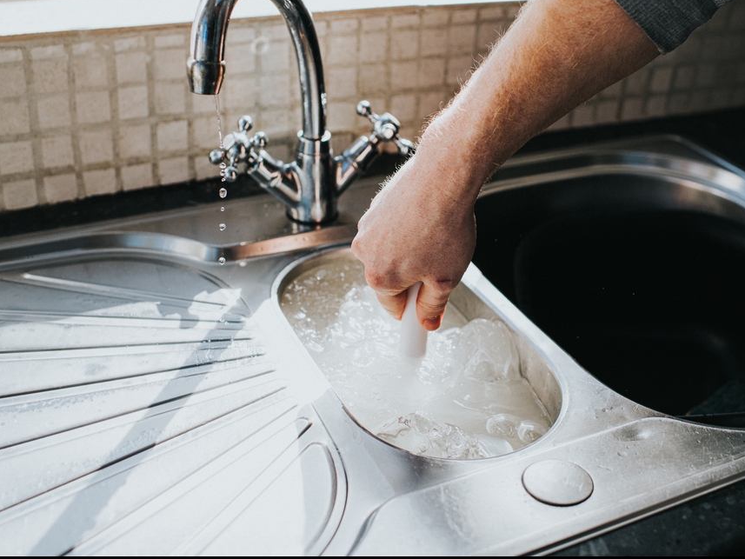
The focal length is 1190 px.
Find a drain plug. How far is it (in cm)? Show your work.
Position in the image: (558, 482)
Edge pixels: (524, 477), (594, 489)
Size in pixels = √((594 - 524)² + (489 - 477)²) = 71 px
Physical size ≈ 4.6 cm
Distance from the camera = focal length · physical size / size in pixels = 1190 · 4.6 / 71 = 77.1 cm
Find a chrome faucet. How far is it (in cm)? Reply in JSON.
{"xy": [313, 137], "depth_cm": 101.2}
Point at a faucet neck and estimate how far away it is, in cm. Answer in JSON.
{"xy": [293, 18], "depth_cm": 94.5}
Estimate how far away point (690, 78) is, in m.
1.305
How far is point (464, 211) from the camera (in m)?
0.819
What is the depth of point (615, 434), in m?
0.822
